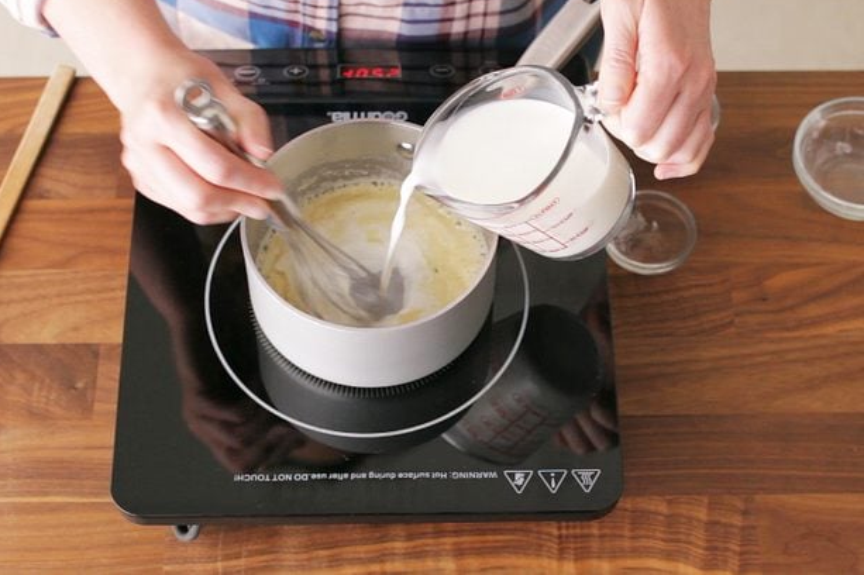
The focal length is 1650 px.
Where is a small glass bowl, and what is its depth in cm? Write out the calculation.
Pixel: (654, 234)
Opposite edges: (625, 268), (682, 203)
Span in the image = sqrt((682 - 625)^2 + (268 - 203)^2) = 86 px
Real span: about 5.7 cm
Depth = focal length * real span / span in the image = 1650 * 5.7 / 86 = 109.4 cm
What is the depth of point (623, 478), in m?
0.975
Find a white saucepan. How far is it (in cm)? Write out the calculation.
Pixel: (346, 340)
Opposite edges: (320, 128), (391, 385)
Span in the image = sqrt((391 - 320)^2 + (385 - 128)^2) = 267 px
Real span: about 15.6 cm
Depth = focal length * real span / span in the image = 1650 * 15.6 / 267 = 96.4 cm
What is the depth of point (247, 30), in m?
1.160
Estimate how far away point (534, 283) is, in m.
1.043
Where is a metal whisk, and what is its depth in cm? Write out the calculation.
Pixel: (305, 243)
Opposite edges: (181, 85), (375, 322)
Span in the image = sqrt((375 - 181)^2 + (322 - 85)^2) = 306 px
Real span: about 18.6 cm
Depth = focal length * real span / span in the image = 1650 * 18.6 / 306 = 100.3 cm
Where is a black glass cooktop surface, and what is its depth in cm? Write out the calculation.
Pixel: (353, 436)
Opposite edges: (128, 326), (615, 410)
Span in the image = sqrt((615 - 128)^2 + (410 - 326)^2) = 494 px
Real span: about 29.6 cm
Depth = focal length * real span / span in the image = 1650 * 29.6 / 494 = 98.9 cm
